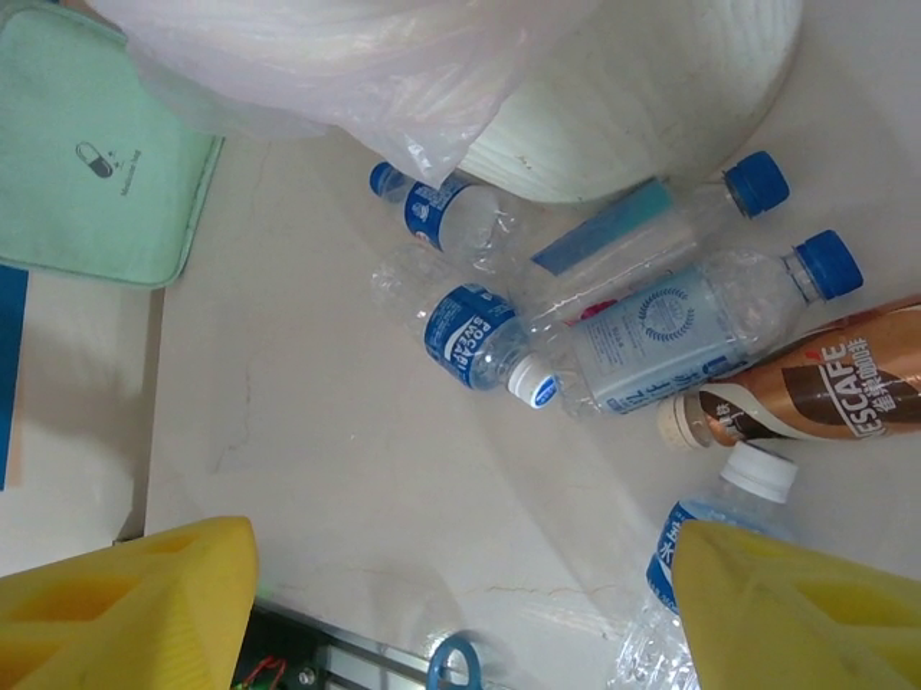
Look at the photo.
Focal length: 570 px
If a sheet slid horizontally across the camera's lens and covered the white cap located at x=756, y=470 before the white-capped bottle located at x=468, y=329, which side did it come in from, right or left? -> Right
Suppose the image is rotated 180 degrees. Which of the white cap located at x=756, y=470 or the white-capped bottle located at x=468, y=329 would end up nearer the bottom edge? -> The white-capped bottle
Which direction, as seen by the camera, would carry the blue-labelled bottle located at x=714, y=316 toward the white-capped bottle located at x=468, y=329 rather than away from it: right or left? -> Left
